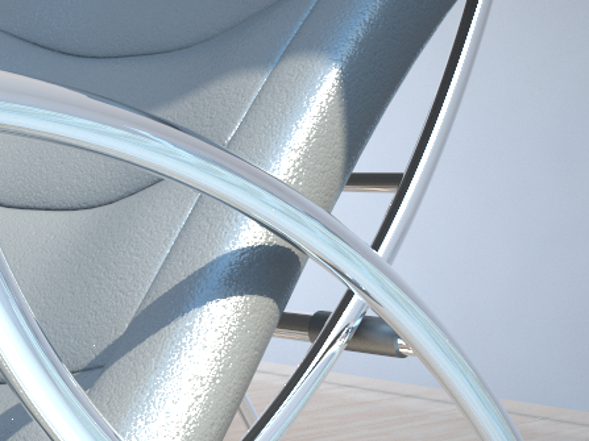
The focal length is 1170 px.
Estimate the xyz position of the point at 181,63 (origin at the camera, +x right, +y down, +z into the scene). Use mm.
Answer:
(-106, -145, 1097)

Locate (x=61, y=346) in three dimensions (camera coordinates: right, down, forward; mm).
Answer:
(-182, 98, 897)

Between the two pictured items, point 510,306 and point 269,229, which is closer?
point 269,229

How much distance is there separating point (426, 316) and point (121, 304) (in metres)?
0.23

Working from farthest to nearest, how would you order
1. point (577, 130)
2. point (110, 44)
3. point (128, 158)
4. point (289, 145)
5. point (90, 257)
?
point (577, 130)
point (110, 44)
point (90, 257)
point (289, 145)
point (128, 158)

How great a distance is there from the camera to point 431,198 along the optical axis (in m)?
3.98

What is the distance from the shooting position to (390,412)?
3640 mm

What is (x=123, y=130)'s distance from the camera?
0.66 m

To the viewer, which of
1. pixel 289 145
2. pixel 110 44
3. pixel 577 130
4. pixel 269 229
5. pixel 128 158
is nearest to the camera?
pixel 128 158

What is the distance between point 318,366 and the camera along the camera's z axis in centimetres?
91

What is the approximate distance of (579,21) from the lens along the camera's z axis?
368 cm

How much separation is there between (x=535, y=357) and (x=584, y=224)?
0.44 metres

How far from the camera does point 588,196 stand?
3.64 metres

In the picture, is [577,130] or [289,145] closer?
[289,145]

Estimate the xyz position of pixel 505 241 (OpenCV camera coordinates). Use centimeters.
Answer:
(66, 7, 380)

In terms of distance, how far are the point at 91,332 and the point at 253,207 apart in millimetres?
200

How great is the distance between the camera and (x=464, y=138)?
3.91 meters

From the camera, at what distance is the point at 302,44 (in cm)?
94

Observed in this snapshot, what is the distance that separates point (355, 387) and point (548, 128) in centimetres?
111

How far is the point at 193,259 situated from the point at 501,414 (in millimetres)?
327

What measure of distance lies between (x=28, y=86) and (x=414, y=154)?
19.1 inches

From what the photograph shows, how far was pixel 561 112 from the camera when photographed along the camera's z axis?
146 inches

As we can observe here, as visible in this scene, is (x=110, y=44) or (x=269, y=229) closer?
(x=269, y=229)
